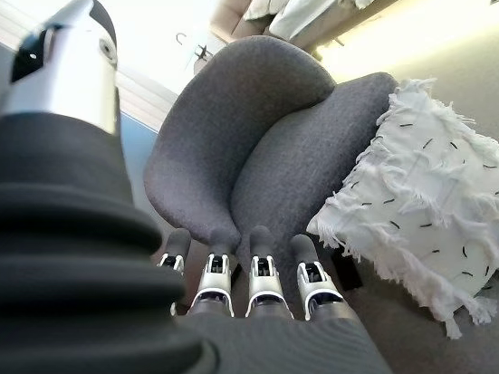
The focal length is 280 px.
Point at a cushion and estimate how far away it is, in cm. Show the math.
Position in the image: (436, 216)
Opposite edges: (390, 280), (493, 139)
Size in pixels = sqrt((493 - 390)**2 + (280 - 139)**2) = 175 px
Actual size ~ 36.9 cm
Depth = focal length * actual size / size in pixels = 280 * 36.9 / 175 = 59.0 cm
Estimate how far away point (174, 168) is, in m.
1.153
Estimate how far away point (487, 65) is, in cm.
91.3
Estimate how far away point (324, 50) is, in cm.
191.9
